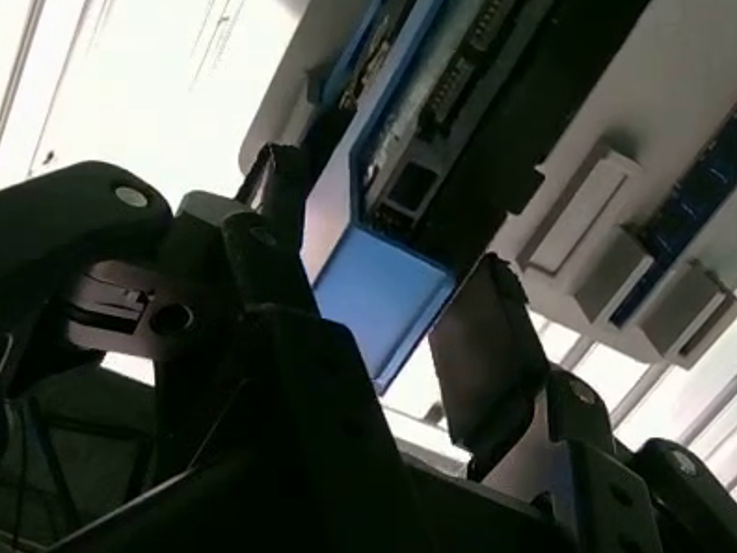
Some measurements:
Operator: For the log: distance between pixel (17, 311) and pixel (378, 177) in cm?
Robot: ~6.8cm.
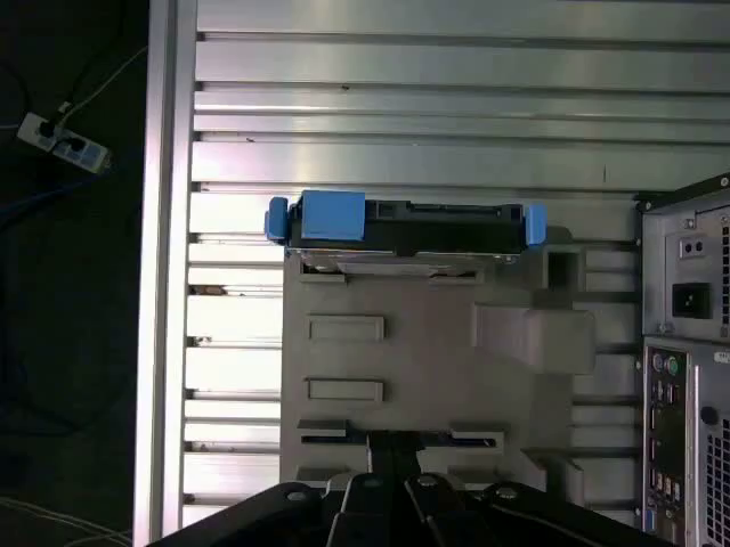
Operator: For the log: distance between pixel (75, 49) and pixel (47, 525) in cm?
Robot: ~125.9cm.
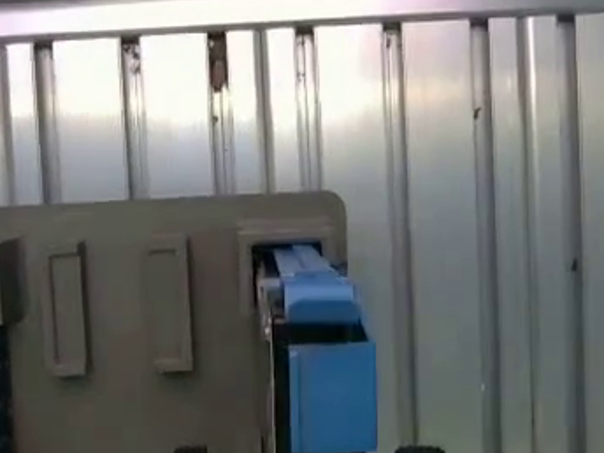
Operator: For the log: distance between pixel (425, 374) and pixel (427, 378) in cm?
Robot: ~0.2cm.
